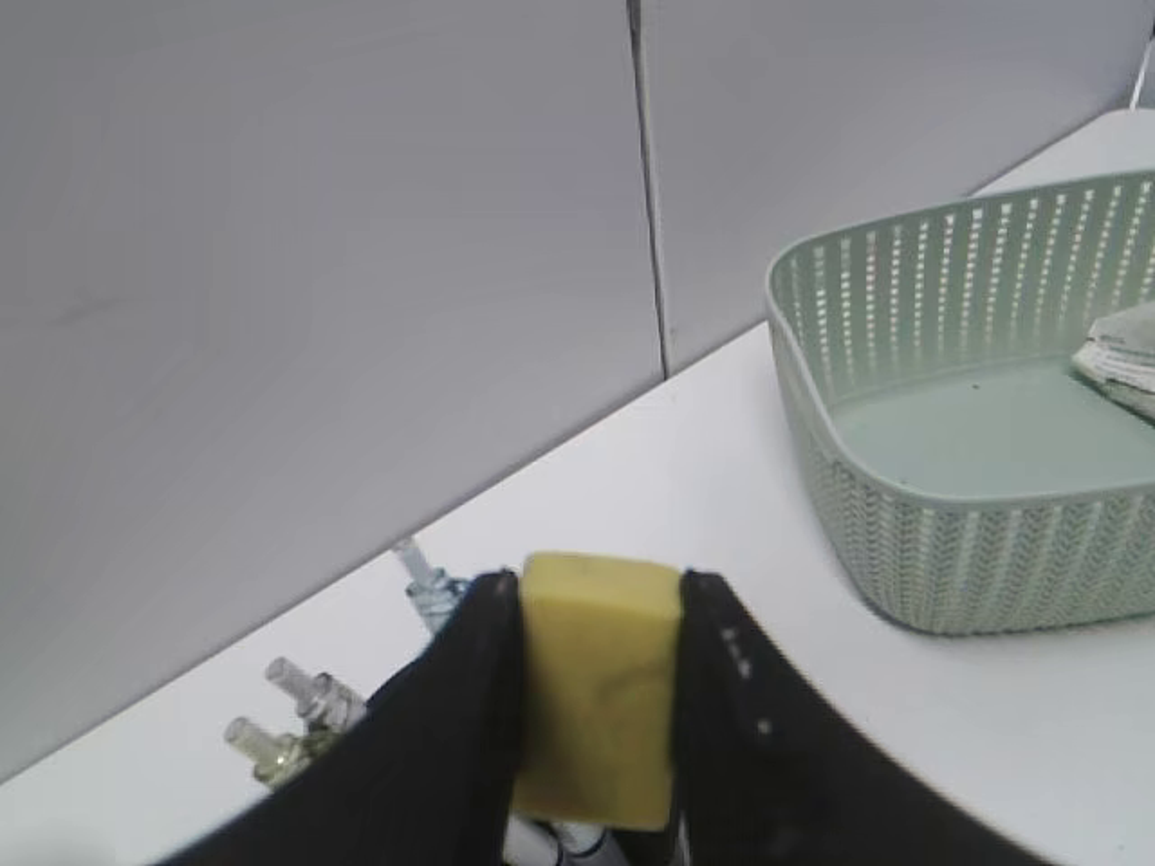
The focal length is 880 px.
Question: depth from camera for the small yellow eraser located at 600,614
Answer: I'd say 101 millimetres.

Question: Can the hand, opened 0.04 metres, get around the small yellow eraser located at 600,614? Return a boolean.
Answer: true

